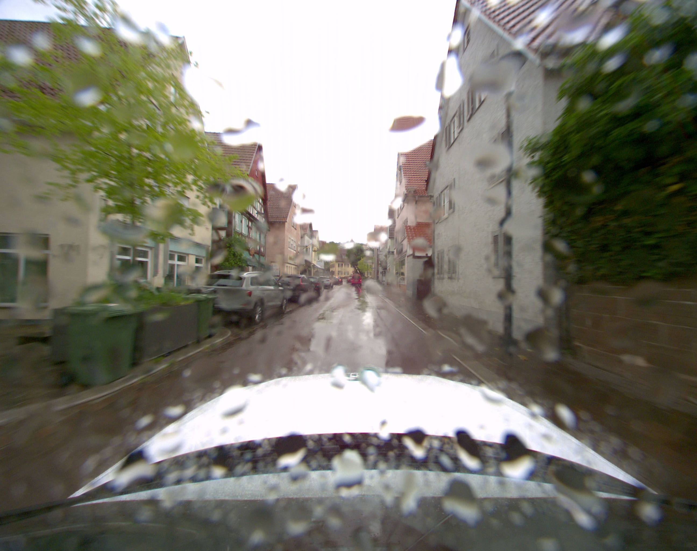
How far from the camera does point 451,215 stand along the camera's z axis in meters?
10.2

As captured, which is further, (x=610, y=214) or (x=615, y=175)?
(x=610, y=214)

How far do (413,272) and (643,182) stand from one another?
14244mm

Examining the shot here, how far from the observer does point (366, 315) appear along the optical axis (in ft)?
32.7

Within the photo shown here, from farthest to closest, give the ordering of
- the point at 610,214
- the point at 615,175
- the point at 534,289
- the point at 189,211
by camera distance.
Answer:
1. the point at 534,289
2. the point at 189,211
3. the point at 610,214
4. the point at 615,175

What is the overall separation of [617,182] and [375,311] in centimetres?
886

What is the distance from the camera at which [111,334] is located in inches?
141

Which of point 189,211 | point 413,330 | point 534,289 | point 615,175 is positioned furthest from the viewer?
point 413,330

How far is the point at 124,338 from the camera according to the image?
377cm

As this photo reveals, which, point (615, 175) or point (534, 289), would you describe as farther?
point (534, 289)

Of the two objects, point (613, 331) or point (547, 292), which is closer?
point (613, 331)

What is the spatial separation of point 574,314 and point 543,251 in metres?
1.37

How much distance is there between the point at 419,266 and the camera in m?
17.3

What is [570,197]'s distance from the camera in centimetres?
412

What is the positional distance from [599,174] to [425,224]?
1627 centimetres

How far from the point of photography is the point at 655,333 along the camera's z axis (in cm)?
336

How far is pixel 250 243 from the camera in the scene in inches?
814

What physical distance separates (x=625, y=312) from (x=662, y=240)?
114 cm

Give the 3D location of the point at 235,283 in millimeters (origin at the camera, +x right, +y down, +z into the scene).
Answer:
(-3442, 291, 7600)

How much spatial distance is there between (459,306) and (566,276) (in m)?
4.79

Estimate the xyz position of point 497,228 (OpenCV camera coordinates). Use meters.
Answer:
(3.86, -1.20, 7.00)

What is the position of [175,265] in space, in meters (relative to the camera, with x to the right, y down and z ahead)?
(-8.24, -0.40, 12.11)

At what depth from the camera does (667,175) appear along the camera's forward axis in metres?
2.84
